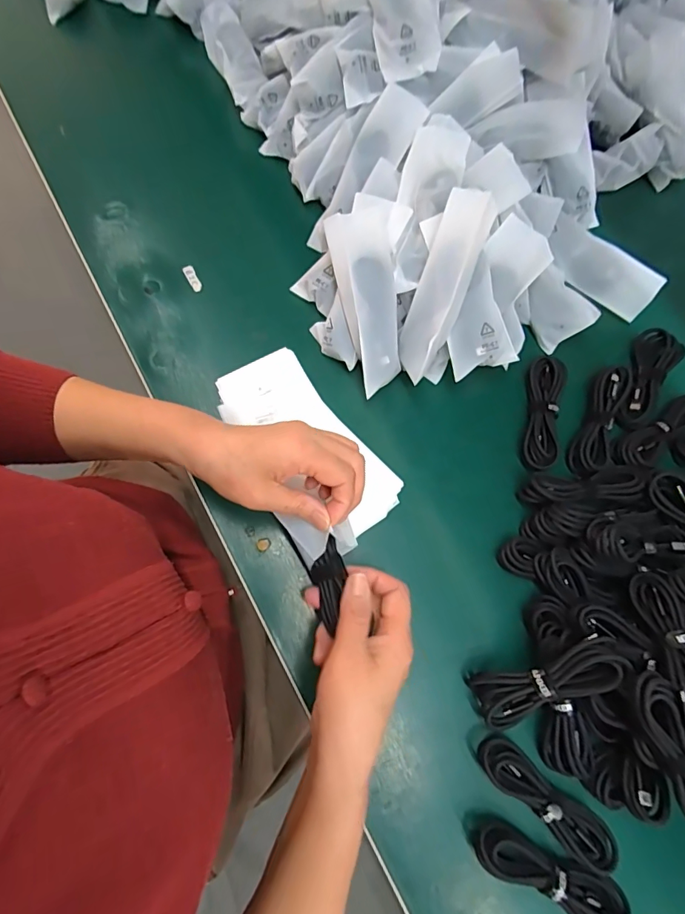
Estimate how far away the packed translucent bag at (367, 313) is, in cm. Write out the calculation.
Edges: (354, 211), (387, 385)
Actual size ≈ 15.9 cm
Apparent size = √((387 - 354)² + (385 - 211)²) = 177 px
Focal length ≈ 440 px
Distance = focal length × actual size / apparent size = 440 × 15.9 / 177 = 39.5 cm
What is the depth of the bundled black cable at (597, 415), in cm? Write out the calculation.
Edges: (615, 367), (582, 478)
Actual size ≈ 11.1 cm
Apparent size = √((615 - 582)² + (478 - 367)²) = 116 px
Distance = focal length × actual size / apparent size = 440 × 11.1 / 116 = 42.1 cm
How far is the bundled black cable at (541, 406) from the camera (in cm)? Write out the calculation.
Edges: (547, 355), (538, 471)
Actual size ≈ 11.0 cm
Apparent size = √((547 - 538)² + (471 - 355)²) = 116 px
Distance = focal length × actual size / apparent size = 440 × 11.0 / 116 = 41.7 cm
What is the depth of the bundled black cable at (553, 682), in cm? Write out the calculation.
Edges: (476, 705), (631, 658)
Actual size ≈ 12.1 cm
Apparent size = √((631 - 476)² + (705 - 658)²) = 162 px
Distance = focal length × actual size / apparent size = 440 × 12.1 / 162 = 32.9 cm
